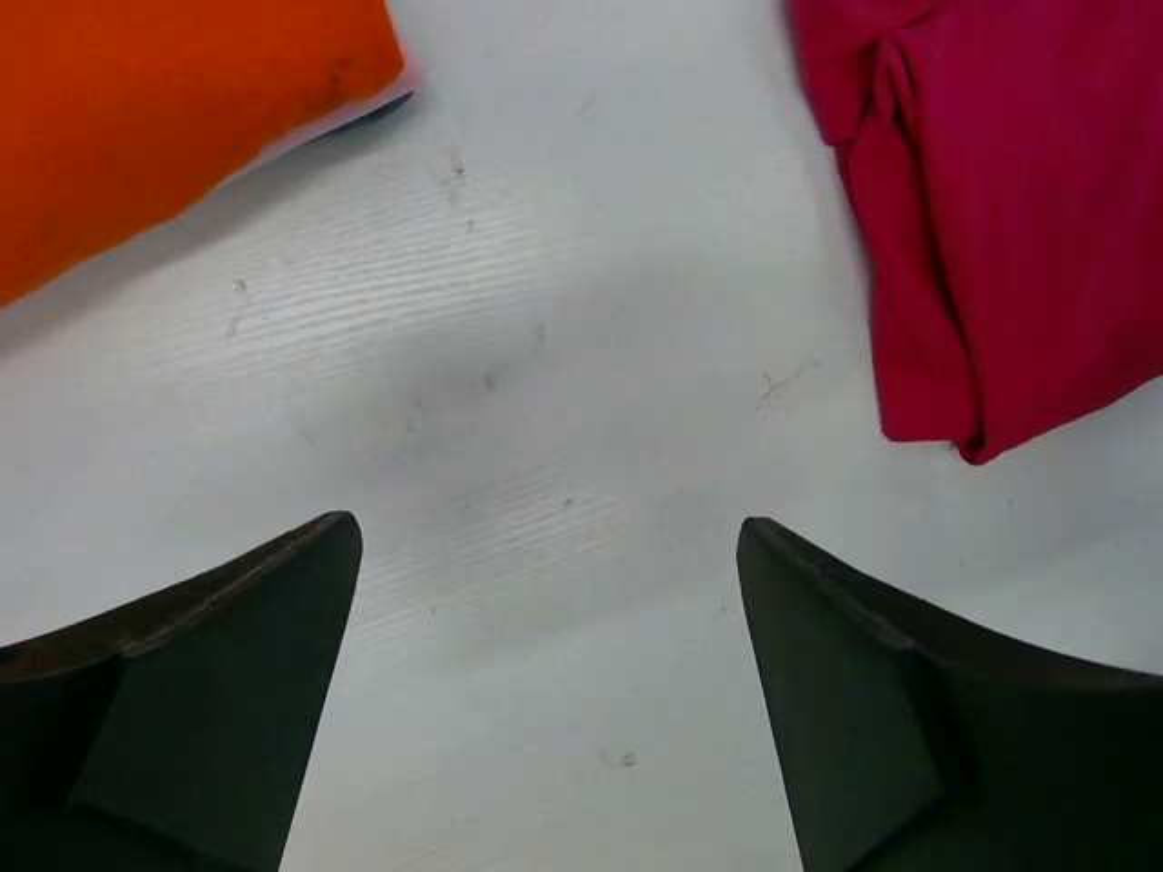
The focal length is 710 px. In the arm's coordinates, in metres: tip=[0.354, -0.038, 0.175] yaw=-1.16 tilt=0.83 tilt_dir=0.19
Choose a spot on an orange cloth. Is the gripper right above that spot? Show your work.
Orange cloth: at (135, 100)
Going straight down, the gripper lands at: (475, 457)
Gap right in the picture ≈ -0.101 m
Gap up in the picture ≈ 0.108 m
Picture right, in the arm's axes = (cos(yaw), sin(yaw)) = (cos(-1.16), sin(-1.16)) = (0.399, -0.917)
Picture up, in the arm's axes = (-sin(yaw), cos(yaw)) = (0.917, 0.399)
Move = gap right · picture right + gap up · picture up = -0.101 · (0.399, -0.917) + 0.108 · (0.917, 0.399) = (0.059, 0.136) m
Target = tip + move = (0.354, -0.038) + (0.059, 0.136) = (0.413, 0.098) m
Distance to move = √(0.059² + 0.136²) = 0.148 m
Lined up (within 0.02 m)? 0.148 ≥ 0.02, so no
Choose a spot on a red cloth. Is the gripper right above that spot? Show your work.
Red cloth: at (991, 126)
Going straight down, the gripper lands at: (475, 457)
Gap right in the picture ≈ 0.216 m
Gap up in the picture ≈ 0.143 m
Picture right, in the arm's axes = (cos(yaw), sin(yaw)) = (cos(-1.16), sin(-1.16)) = (0.399, -0.917)
Picture up, in the arm's axes = (-sin(yaw), cos(yaw)) = (0.917, 0.399)
Move = gap right · picture right + gap up · picture up = 0.216 · (0.399, -0.917) + 0.143 · (0.917, 0.399) = (0.217, -0.141) m
Target = tip + move = (0.354, -0.038) + (0.217, -0.141) = (0.571, -0.179) m
Distance to move = √(0.217² + (-0.141)²) = 0.259 m
Lined up (within 0.02 m)? 0.259 ≥ 0.02, so no
